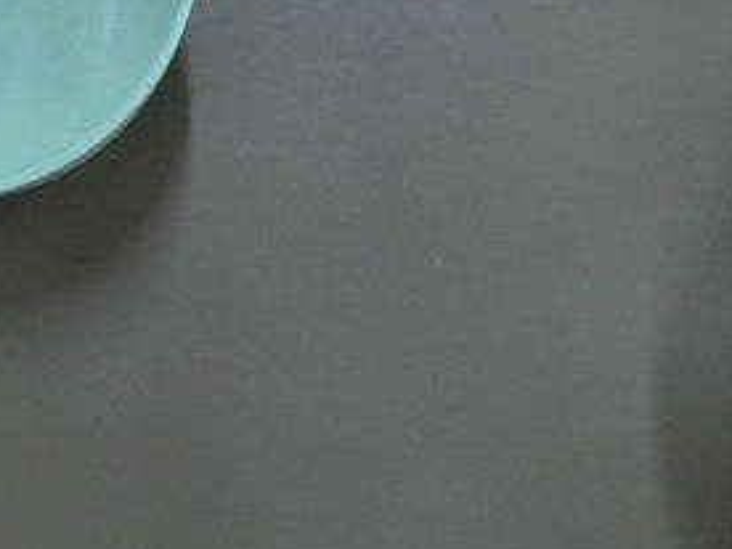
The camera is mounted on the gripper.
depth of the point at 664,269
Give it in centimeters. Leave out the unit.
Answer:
37.1
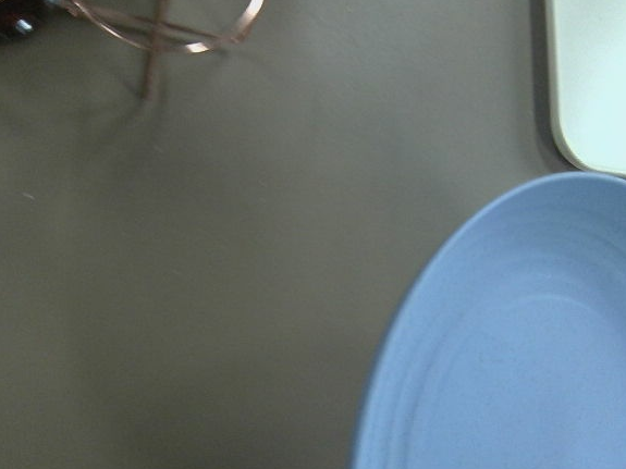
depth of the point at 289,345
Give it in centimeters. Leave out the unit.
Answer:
27.5
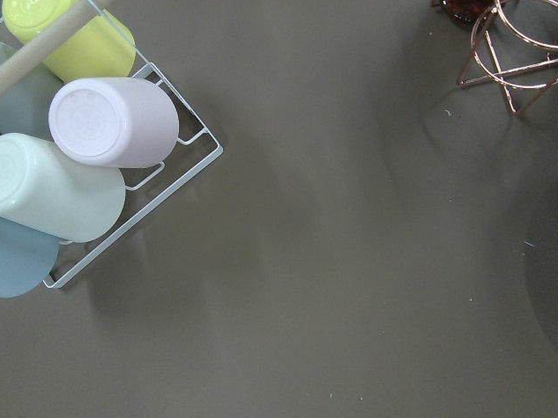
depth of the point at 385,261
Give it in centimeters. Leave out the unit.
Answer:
38.1
